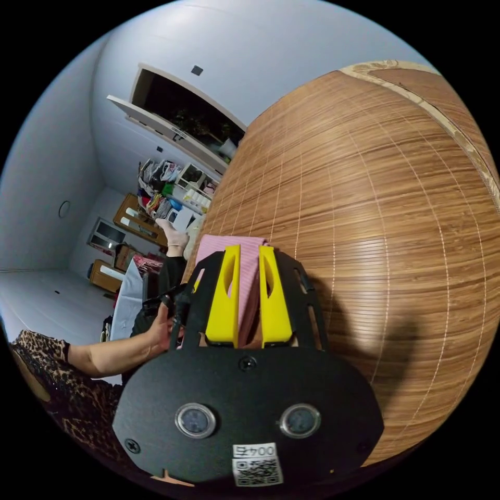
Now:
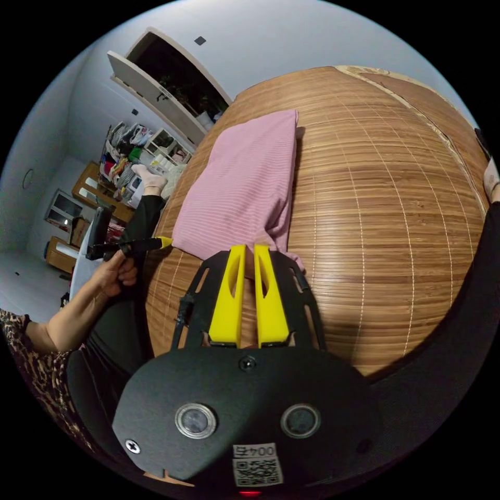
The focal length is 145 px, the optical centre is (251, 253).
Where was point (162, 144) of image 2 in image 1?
[191, 179]
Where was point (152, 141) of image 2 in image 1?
[182, 177]
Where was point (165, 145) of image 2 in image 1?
[194, 180]
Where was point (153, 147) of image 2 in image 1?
[183, 183]
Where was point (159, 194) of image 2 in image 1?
[182, 253]
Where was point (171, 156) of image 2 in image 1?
[202, 189]
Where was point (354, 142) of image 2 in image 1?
[351, 279]
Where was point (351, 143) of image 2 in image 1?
[346, 280]
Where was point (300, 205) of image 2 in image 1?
hidden
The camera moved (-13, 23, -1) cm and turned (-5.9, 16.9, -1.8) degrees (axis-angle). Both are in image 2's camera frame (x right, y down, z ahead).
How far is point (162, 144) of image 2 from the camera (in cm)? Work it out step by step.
In image 1: (191, 179)
Lens distortion: too large to triangulate
Depth by eye ≈ 173.7 cm
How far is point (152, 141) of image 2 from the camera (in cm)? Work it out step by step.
In image 1: (182, 177)
Lens distortion: too large to triangulate
Depth by eye ≈ 159.1 cm
